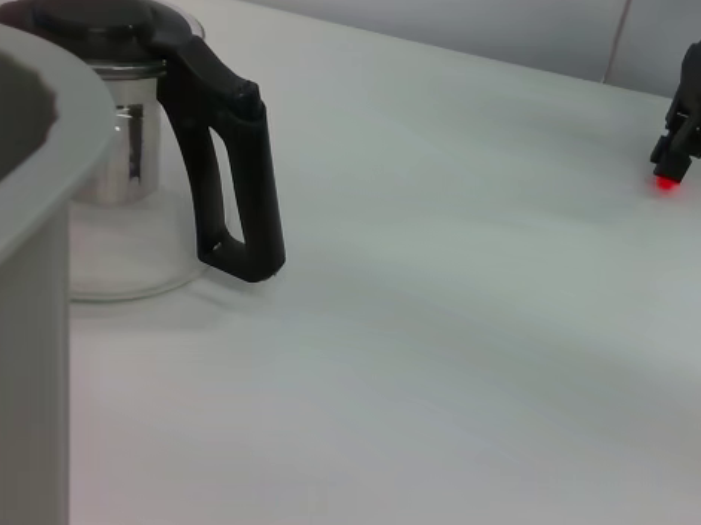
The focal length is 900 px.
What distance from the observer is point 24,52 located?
0.172 meters

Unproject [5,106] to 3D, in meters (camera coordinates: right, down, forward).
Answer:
(-0.065, -0.030, 0.175)

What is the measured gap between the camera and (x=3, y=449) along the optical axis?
0.505ft

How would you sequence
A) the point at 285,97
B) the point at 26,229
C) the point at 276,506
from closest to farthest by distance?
the point at 26,229 → the point at 276,506 → the point at 285,97

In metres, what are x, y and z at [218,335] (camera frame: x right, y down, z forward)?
(-0.059, 0.032, 0.404)

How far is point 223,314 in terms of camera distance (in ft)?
1.367

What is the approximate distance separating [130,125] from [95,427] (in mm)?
126

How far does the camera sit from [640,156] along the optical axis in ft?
2.022

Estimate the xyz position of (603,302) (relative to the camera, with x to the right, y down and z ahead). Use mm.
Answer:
(131, 21, 465)

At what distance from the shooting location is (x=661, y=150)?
22.56 inches

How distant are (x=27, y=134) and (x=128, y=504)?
18.6 cm

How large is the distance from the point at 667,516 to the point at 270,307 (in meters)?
0.194

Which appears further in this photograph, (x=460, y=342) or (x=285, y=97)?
(x=285, y=97)

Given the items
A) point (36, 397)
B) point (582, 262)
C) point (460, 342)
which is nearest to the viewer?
point (36, 397)

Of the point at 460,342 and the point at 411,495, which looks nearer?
the point at 411,495

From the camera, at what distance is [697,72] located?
0.531 metres

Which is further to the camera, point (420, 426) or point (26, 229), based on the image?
point (420, 426)

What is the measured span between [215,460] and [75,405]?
0.061 metres

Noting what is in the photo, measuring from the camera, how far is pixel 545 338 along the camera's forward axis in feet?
1.421

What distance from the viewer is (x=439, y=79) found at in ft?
2.239

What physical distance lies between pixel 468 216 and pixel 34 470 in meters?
0.377

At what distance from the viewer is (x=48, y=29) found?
0.366 metres

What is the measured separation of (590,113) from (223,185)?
1.084 ft
